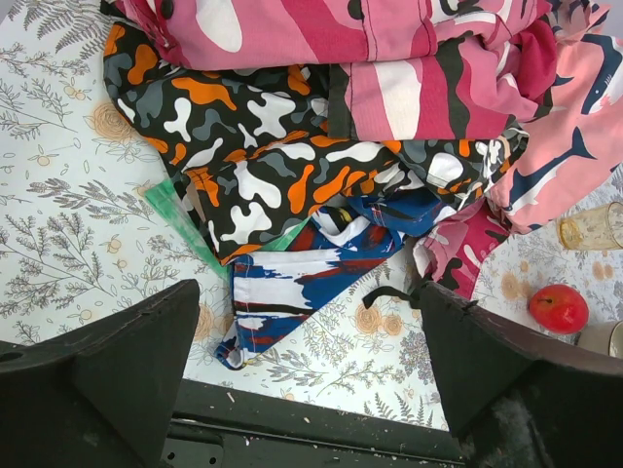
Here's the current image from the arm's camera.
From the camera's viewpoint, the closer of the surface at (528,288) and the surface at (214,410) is the surface at (214,410).
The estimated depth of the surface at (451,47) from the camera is 33.8 centimetres.
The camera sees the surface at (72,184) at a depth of 35.6 centimetres.
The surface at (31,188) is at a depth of 34.0 centimetres.
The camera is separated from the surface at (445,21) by 33.7 centimetres.
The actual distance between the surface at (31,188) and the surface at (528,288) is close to 70.2 centimetres.
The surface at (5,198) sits 33.1 centimetres from the camera.
